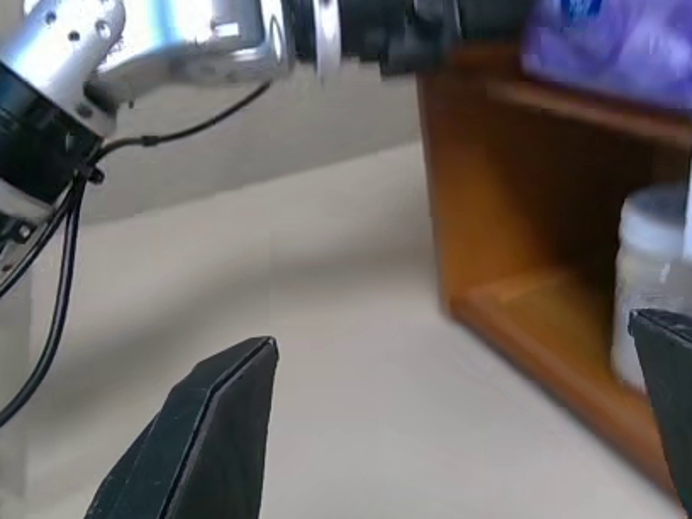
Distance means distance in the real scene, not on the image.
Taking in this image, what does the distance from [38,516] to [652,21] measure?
1.076ft

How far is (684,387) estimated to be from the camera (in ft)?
0.28

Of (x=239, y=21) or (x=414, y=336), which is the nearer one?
(x=239, y=21)

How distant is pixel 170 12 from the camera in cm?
28.8

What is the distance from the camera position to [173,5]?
0.29 meters

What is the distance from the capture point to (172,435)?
0.08 m

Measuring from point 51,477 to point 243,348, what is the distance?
0.28m

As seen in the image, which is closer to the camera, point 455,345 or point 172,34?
point 172,34

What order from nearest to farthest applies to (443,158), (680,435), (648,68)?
1. (680,435)
2. (648,68)
3. (443,158)

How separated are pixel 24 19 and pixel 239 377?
26.4 cm

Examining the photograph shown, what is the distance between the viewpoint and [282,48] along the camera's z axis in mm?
298

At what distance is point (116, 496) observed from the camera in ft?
0.23

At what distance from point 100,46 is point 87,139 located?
4.2cm

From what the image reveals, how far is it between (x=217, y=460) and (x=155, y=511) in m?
0.01

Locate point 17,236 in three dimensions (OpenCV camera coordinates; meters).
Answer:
(-0.148, -0.010, 0.305)

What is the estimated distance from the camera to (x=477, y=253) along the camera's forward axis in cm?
43.0

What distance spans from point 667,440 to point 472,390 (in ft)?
0.94

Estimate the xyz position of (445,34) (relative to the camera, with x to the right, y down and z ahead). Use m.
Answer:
(0.045, -0.100, 0.299)

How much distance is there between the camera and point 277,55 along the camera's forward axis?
299 millimetres

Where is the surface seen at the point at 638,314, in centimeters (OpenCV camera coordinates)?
(4.7, 0.9, 10.3)

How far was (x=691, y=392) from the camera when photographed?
83 millimetres

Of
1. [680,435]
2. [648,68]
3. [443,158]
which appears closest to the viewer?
[680,435]
